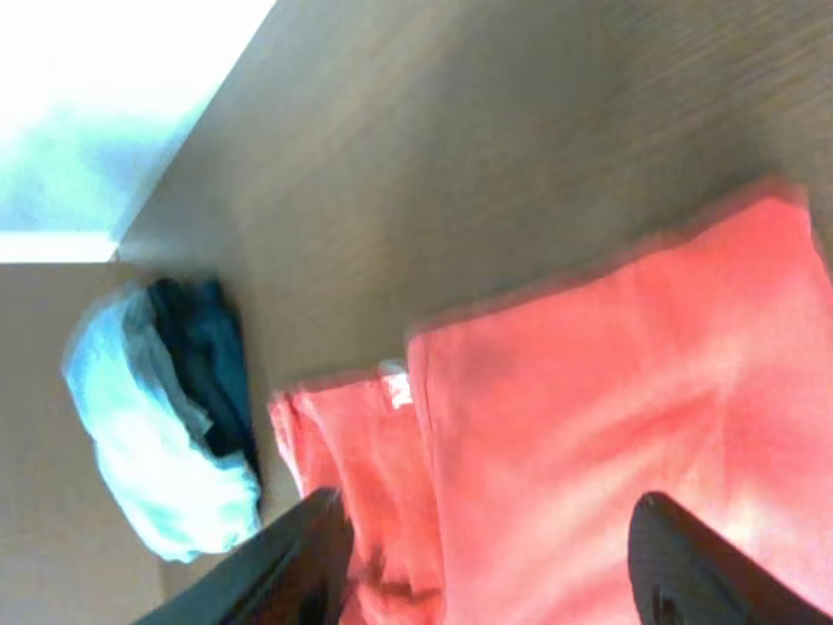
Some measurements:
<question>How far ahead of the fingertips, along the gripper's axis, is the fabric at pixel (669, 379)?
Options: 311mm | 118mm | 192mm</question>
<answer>118mm</answer>
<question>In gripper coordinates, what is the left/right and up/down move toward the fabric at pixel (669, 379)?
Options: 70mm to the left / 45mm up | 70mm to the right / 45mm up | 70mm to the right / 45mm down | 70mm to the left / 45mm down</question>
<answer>70mm to the right / 45mm down</answer>
